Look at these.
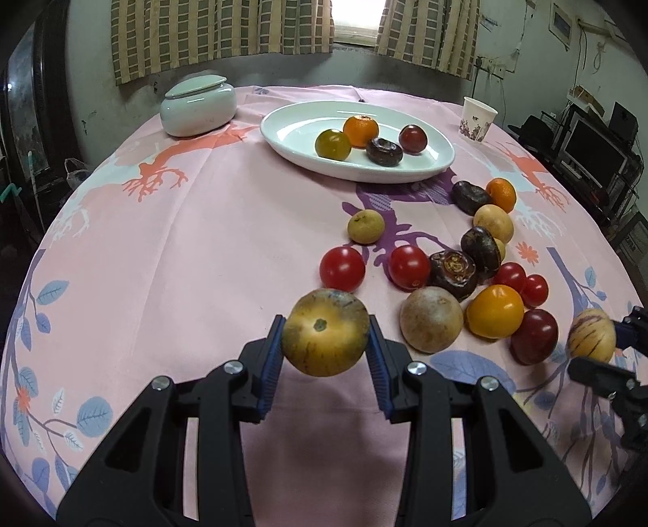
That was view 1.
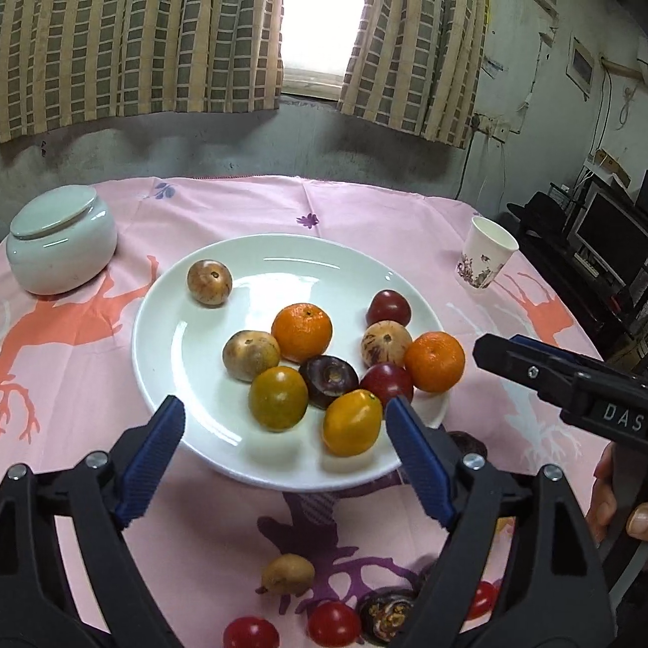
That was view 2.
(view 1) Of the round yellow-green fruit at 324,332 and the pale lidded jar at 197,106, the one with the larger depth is the pale lidded jar.
